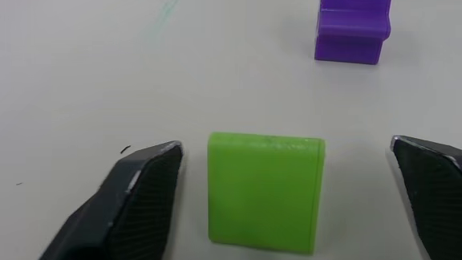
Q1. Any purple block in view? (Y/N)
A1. Y

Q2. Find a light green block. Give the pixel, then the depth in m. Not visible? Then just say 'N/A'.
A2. 265,192, 0.082 meters

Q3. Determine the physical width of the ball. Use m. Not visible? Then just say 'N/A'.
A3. N/A

